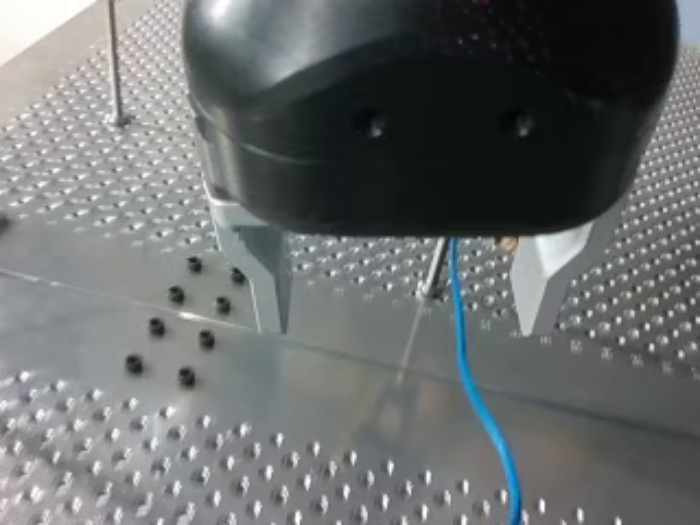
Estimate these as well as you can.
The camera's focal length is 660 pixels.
Q: From where the camera stands, is the spot at pixel (497,283) or the spot at pixel (558,495) closer? Tell me briefly.
A: The spot at pixel (558,495) is closer.
Q: Calculate the distance from the spot at pixel (497,283) to the spot at pixel (469,318). Give it in inches. Tell me briefly.
A: I'd say 1.9 inches.
Q: Let me know the depth of the spot at pixel (370,460). Give it in inches. Tell me briefly.
A: The camera is 13.7 inches from the spot at pixel (370,460).
Q: Determine the distance from the spot at pixel (558,495) to the spot at pixel (515,364). Give it in inches. Tell me briefly.
A: Approximately 3.6 inches.
Q: What's the camera's distance to the spot at pixel (130,302), in inches? Tell me briefly.
A: Approximately 16.1 inches.
Q: Calculate the distance from the spot at pixel (130,302) to the spot at pixel (370,460). Give it in inches. Tell me briefly.
A: Roughly 7.0 inches in a straight line.
Q: Guess how far the spot at pixel (469,318) is from the lens. Give it in inches. Tell me briefly.
A: I'd say 17.4 inches.
